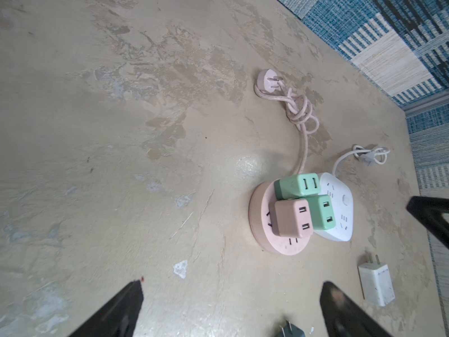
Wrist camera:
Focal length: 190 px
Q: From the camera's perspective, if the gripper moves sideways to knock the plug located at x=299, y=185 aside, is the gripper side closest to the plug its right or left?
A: Right
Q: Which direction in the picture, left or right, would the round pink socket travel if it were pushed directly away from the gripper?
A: Right
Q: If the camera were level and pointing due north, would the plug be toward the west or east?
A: East
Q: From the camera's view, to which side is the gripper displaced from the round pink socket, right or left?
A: Left
